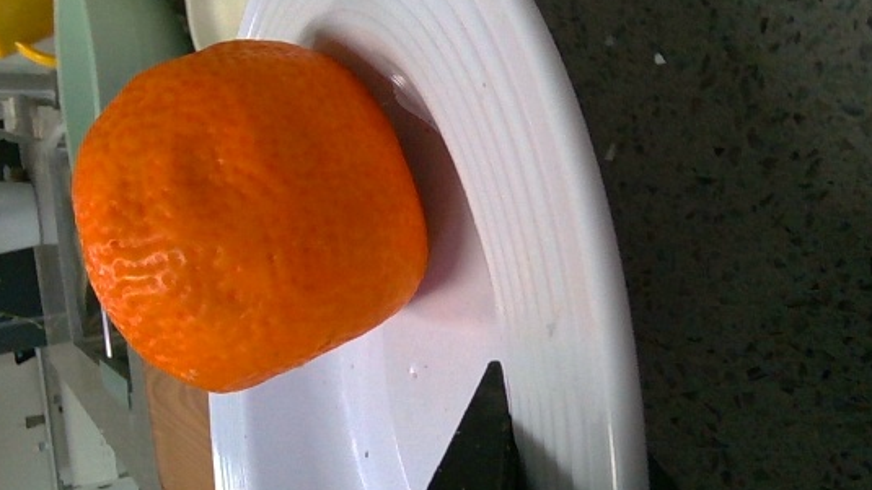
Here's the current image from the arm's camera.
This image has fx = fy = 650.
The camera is 0.10m above the countertop.
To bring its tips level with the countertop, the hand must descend 0.04m.
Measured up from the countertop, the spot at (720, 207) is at 0.00m.
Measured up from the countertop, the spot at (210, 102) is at 0.06m.
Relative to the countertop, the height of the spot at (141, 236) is 0.08m.
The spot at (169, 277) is 0.08m above the countertop.
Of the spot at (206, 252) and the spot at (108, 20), the spot at (206, 252) is higher.
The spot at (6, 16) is 0.07m above the countertop.
